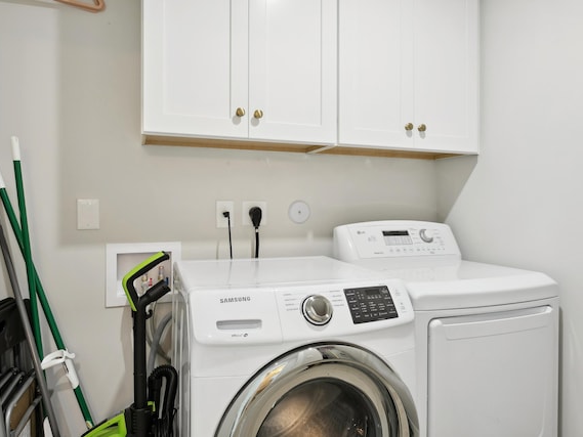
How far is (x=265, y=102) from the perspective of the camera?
4.90 ft

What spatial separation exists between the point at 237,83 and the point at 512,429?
1510 mm

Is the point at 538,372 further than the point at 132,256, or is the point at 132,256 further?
the point at 132,256

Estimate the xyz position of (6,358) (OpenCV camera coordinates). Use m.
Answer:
(-0.96, 0.47, 1.41)

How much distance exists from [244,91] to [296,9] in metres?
0.38

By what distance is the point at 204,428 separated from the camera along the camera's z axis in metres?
0.97

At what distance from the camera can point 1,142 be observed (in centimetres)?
153

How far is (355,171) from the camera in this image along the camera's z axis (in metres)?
2.00

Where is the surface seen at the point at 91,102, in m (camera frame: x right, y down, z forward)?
(-0.78, -0.45, 1.62)

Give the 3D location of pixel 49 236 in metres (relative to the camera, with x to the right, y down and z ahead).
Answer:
(-0.92, 0.07, 1.58)

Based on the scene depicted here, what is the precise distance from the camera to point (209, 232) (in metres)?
1.77

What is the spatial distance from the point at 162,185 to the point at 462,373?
132 centimetres

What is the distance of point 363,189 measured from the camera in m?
2.02

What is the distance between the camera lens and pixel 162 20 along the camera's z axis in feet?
4.46

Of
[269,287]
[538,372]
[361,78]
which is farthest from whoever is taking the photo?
[361,78]

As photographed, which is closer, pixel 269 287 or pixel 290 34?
pixel 269 287

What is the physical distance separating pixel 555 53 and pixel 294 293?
1339 millimetres

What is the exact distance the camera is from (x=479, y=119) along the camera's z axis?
181 cm

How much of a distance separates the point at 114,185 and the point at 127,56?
1.71 feet

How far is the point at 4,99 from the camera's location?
1.53 metres

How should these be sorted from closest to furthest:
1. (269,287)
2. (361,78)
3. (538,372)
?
(269,287) < (538,372) < (361,78)

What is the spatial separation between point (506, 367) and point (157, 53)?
60.6 inches
